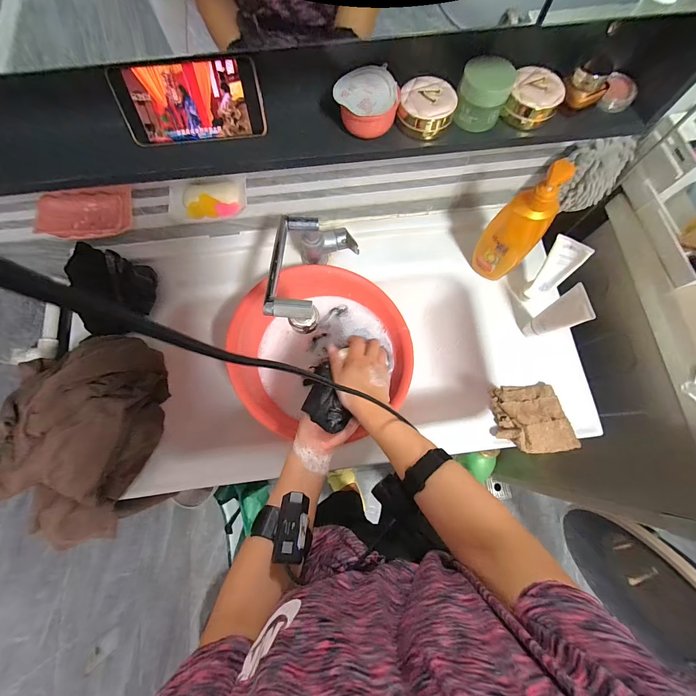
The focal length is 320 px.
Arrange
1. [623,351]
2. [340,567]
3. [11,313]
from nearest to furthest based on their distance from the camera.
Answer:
[340,567] → [623,351] → [11,313]

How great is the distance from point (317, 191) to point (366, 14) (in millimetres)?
320

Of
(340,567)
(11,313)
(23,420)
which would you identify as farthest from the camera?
(11,313)

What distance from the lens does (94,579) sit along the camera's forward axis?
0.874 metres

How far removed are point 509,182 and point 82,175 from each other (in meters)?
0.713

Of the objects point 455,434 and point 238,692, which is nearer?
point 238,692

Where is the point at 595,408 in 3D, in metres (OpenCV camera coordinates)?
(0.464, 0.114, 0.595)

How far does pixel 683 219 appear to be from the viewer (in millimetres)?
531

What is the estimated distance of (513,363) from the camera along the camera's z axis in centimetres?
65.1

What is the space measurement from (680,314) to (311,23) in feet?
2.912

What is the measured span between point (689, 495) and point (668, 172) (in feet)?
1.770

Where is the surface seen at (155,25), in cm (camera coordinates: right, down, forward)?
(-109.9, -184.3, 180.7)

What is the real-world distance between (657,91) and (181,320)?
0.879 m

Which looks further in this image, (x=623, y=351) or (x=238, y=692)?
(x=623, y=351)

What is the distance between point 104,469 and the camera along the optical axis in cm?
52.1

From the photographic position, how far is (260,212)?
61.8 cm

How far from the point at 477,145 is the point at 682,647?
1.288 m

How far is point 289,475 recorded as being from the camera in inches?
17.16

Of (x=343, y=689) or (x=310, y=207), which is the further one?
(x=310, y=207)

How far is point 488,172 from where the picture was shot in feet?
1.937

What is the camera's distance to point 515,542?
31.3 cm

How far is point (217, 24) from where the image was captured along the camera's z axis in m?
0.644

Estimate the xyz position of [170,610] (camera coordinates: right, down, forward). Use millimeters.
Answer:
(-636, 941, 1132)
